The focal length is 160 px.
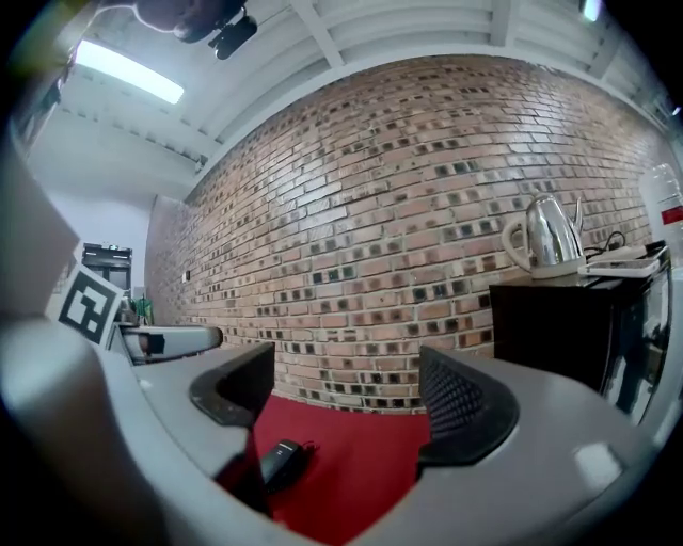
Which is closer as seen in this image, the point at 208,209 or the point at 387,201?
the point at 387,201

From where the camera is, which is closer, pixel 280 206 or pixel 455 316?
pixel 455 316

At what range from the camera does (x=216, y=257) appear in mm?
983

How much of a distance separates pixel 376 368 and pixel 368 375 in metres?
0.05

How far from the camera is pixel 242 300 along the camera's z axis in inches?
32.87

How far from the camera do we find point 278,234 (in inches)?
29.43

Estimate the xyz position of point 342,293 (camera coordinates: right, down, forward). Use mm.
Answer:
(-4, 86, 606)

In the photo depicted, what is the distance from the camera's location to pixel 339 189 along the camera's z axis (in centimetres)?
63.2

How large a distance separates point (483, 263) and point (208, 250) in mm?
1636

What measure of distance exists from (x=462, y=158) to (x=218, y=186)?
1656 millimetres

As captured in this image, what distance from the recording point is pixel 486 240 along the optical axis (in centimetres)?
42.5

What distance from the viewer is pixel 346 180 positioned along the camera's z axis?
24.51 inches

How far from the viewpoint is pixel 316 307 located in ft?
2.12

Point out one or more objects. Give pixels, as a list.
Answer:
- telephone (280,461)

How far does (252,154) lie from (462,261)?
138.4 centimetres

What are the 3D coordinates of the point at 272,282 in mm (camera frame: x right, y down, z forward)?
(-342, 53, 745)

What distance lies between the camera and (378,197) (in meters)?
0.57

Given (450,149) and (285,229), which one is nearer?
(450,149)
